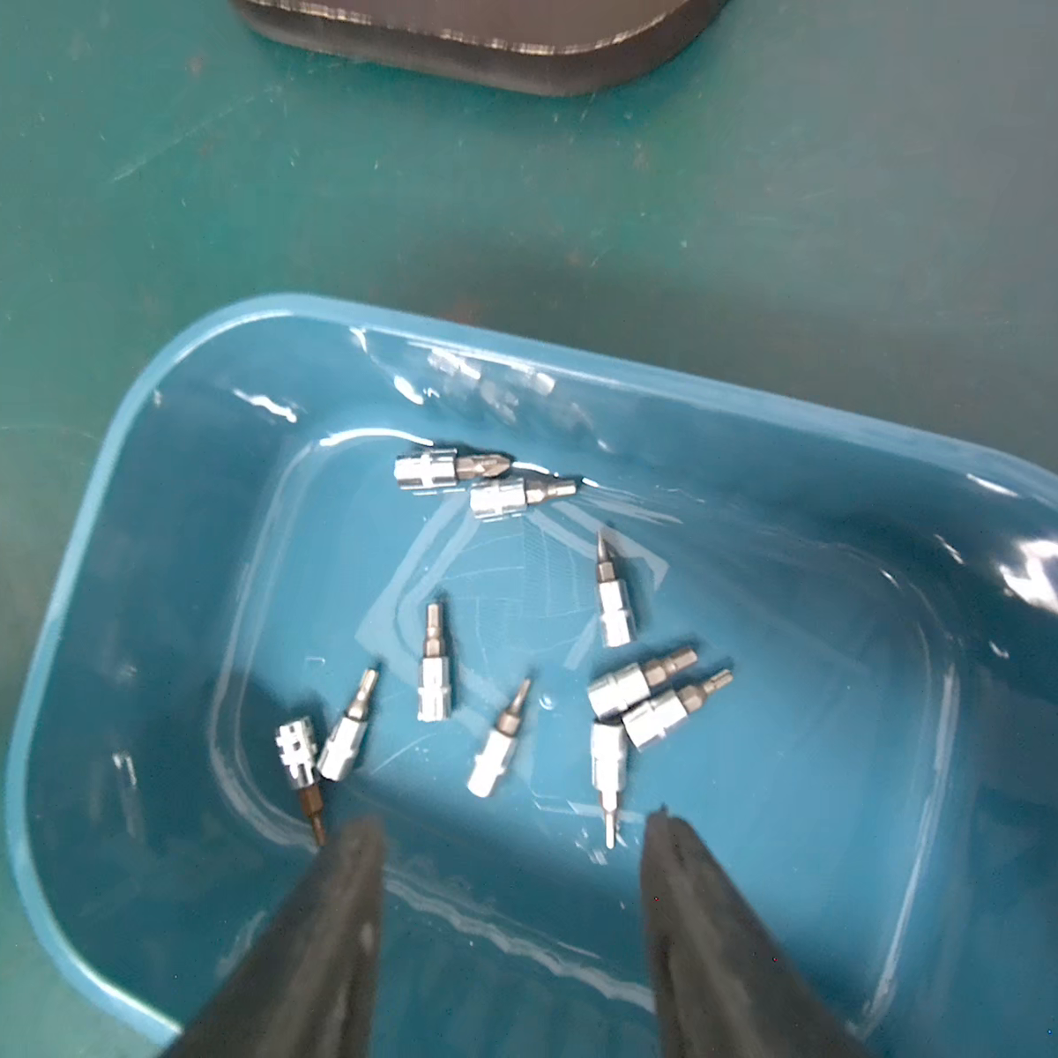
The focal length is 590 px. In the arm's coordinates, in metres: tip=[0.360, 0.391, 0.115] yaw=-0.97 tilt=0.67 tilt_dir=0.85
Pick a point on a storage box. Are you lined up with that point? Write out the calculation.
Storage box: pixel (130, 549)
Where the gripper would land if lowered straight down: (566, 749)
Error right in the image ≈ -0.118 m
Error up in the image ≈ 0.056 m
Image right, in the arm's axes = (cos(yaw), sin(yaw)) = (cos(-0.97), sin(-0.97)) = (0.565, -0.825)
Image up, in the arm's axes = (-sin(yaw), cos(yaw)) = (0.825, 0.565)
Move = error right × image right + error up × image up = -0.118 × (0.565, -0.825) + 0.056 × (0.825, 0.565) = (-0.020, 0.129) m
Target = tip + move = (0.360, 0.391) + (-0.020, 0.129) = (0.340, 0.520) m
Length of the move = √((-0.020)² + 0.129²) = 0.131 m
Lined up (within 0.02 m)? 0.131 ≥ 0.02, so no
